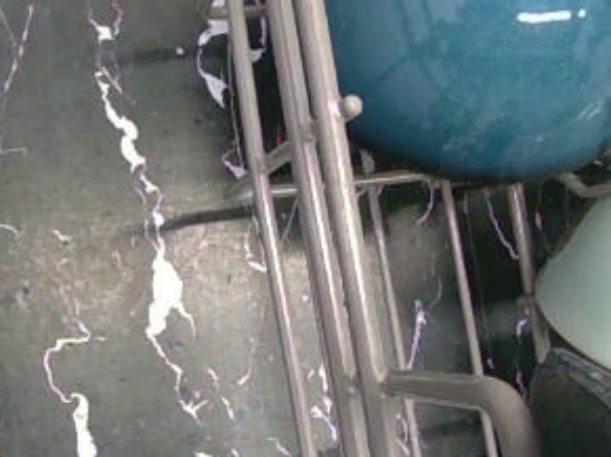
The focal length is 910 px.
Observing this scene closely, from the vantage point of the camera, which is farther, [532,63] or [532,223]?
[532,223]

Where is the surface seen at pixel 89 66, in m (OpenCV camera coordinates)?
(-0.079, -0.059, 0.330)

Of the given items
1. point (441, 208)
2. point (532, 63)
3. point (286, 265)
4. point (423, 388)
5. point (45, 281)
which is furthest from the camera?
point (441, 208)

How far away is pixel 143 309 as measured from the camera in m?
0.32

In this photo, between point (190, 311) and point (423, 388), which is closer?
point (423, 388)

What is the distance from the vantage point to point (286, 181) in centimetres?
34.3

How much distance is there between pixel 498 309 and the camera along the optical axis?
1.208 ft

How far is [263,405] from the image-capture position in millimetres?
333

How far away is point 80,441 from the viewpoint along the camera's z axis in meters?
0.31

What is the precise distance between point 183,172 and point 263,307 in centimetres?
5.8

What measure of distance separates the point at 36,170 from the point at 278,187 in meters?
0.09

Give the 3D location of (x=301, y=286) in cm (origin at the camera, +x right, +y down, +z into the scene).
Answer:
(-0.2, 2.2, 34.3)

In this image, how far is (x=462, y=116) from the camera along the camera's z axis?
0.27 meters

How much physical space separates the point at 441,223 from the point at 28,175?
0.16 meters

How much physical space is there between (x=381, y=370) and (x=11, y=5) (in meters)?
0.21

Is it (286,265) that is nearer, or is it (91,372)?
(91,372)

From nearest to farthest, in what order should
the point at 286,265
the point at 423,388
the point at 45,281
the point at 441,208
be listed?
the point at 423,388, the point at 45,281, the point at 286,265, the point at 441,208

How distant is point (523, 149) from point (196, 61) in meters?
0.13

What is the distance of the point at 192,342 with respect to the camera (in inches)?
12.91

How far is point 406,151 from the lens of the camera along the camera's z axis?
0.28 m

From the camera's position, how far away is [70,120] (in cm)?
32.5

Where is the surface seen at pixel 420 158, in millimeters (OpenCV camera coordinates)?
(36, -22, 286)

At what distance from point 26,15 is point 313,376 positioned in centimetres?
16.9
